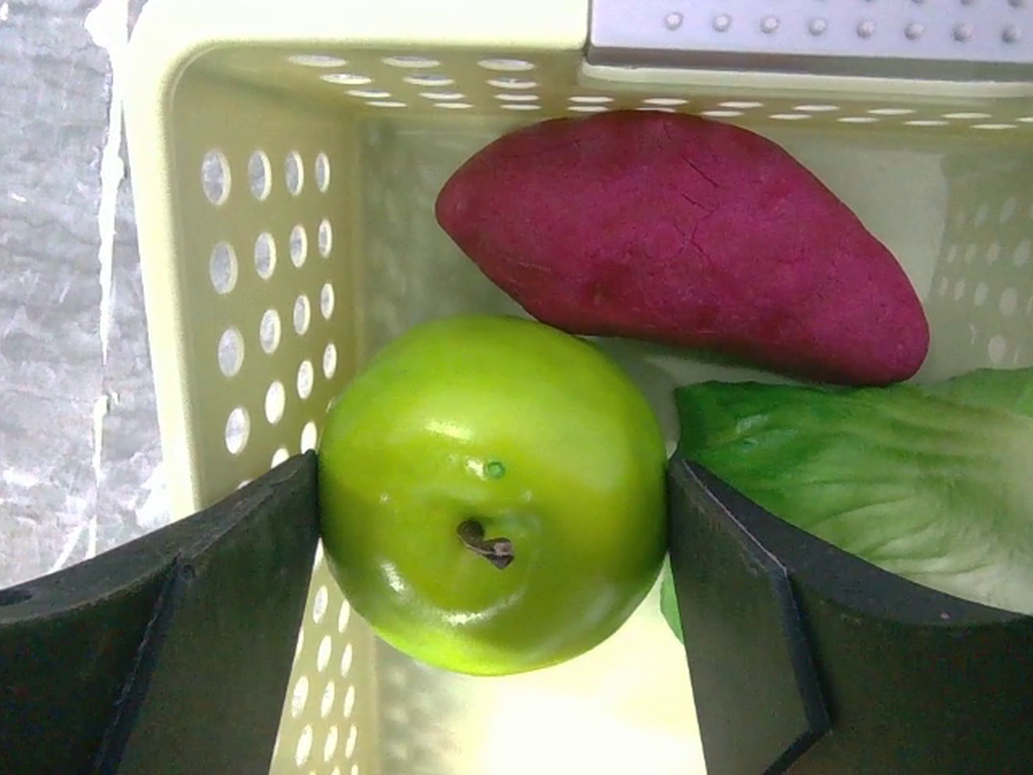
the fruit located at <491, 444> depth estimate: 0.120 m
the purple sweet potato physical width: 0.047 m
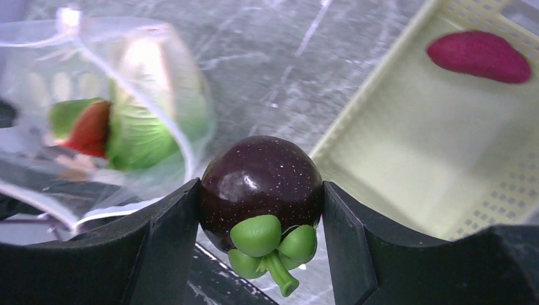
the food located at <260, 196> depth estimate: 0.113 m
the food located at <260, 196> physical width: 0.057 m
